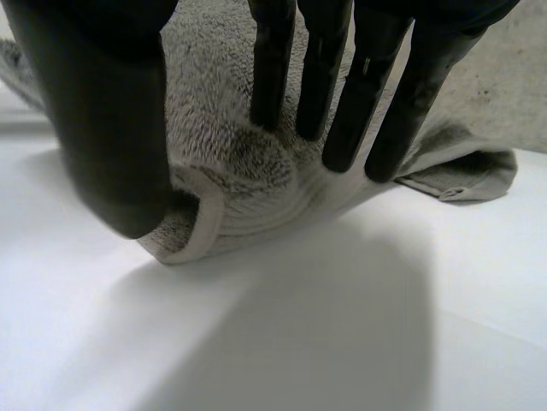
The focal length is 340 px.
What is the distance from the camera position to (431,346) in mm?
115

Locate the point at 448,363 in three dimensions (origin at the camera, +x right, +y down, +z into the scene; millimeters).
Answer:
(59, 53, 110)

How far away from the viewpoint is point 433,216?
0.657 ft

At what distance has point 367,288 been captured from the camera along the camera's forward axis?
0.14 m

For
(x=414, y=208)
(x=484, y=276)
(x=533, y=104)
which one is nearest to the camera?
(x=484, y=276)

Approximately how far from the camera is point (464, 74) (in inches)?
21.64

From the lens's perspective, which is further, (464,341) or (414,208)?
(414,208)

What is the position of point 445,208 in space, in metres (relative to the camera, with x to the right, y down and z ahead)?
(0.110, 0.004, 0.211)

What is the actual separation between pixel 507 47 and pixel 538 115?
0.12 metres

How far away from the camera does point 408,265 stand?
0.15m

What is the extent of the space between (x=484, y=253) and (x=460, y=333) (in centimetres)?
6.6

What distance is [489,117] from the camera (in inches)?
21.74

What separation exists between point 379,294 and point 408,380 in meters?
0.04

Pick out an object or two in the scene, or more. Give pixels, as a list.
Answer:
- towel [221, 129]

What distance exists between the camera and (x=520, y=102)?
52.7cm

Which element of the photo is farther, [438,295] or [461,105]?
[461,105]

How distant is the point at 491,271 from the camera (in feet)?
0.50

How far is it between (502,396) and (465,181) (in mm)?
179
